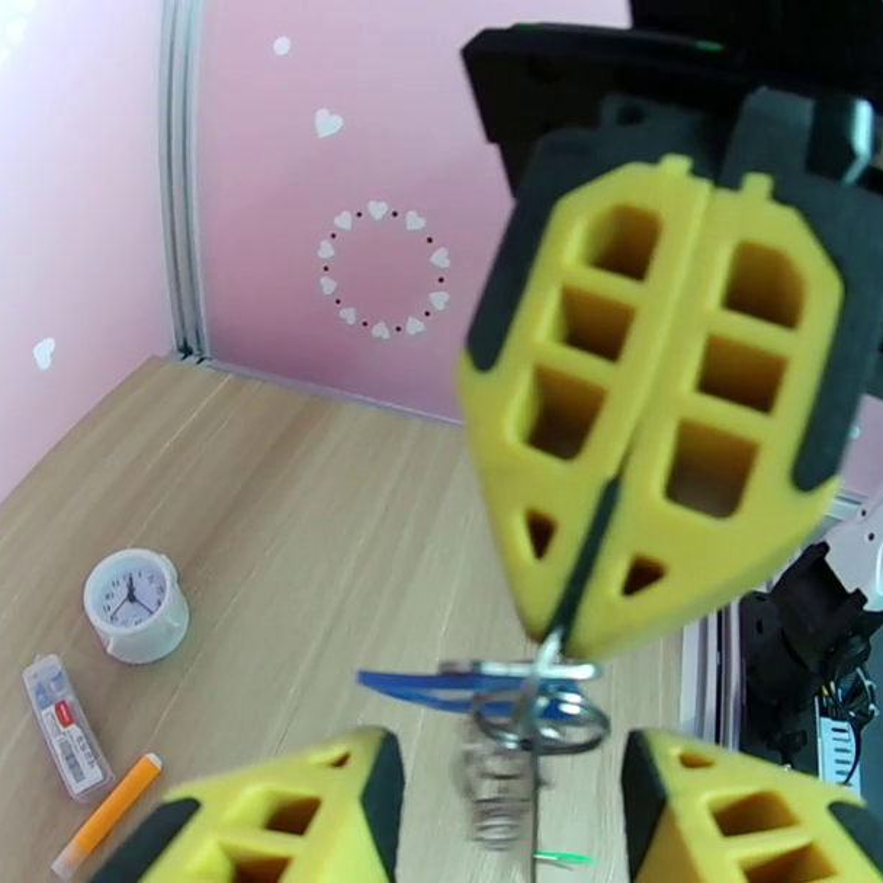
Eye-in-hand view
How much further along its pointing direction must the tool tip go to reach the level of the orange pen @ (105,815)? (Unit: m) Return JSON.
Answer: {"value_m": 0.076}
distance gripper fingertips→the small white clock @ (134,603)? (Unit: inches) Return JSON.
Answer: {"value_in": 17.1}
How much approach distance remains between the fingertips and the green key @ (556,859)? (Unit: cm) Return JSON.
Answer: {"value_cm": 11.5}
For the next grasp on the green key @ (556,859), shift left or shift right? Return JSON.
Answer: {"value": "right"}
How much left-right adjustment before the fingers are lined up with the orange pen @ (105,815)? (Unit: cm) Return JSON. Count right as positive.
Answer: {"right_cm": -27.6}
